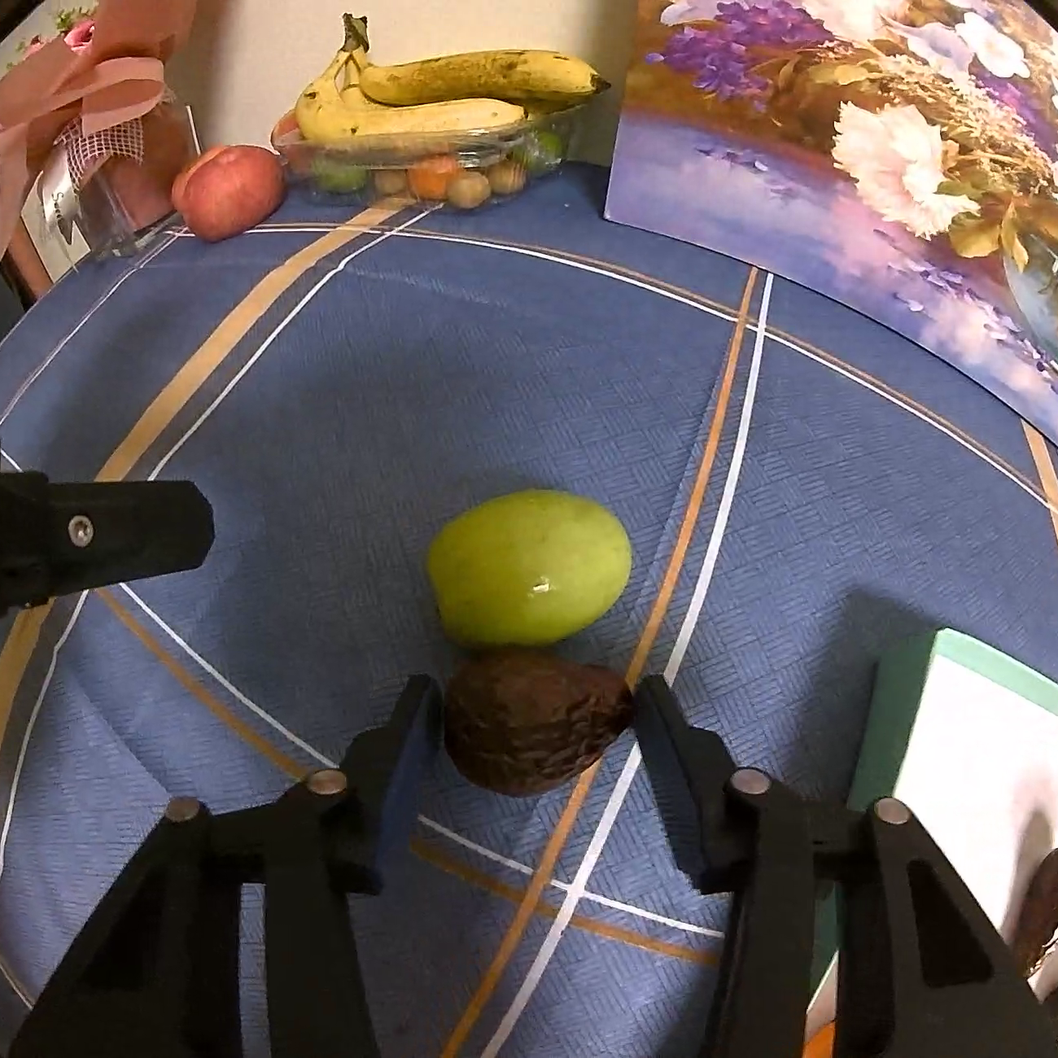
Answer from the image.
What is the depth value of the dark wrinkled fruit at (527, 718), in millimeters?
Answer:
about 99 mm
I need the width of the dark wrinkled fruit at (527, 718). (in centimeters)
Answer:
about 3.8 cm
